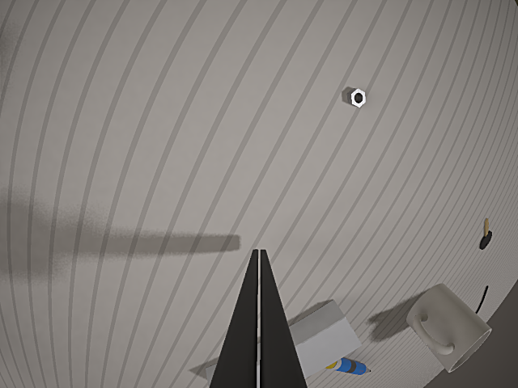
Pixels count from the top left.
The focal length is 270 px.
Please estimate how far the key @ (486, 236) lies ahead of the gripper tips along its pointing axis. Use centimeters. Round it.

9 cm

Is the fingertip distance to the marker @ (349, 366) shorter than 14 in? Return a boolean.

true

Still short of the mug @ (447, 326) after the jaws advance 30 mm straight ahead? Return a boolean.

false

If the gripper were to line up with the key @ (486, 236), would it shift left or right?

right

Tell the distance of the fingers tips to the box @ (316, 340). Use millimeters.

105 mm

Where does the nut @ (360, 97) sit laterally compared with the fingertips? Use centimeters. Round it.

right 6 cm

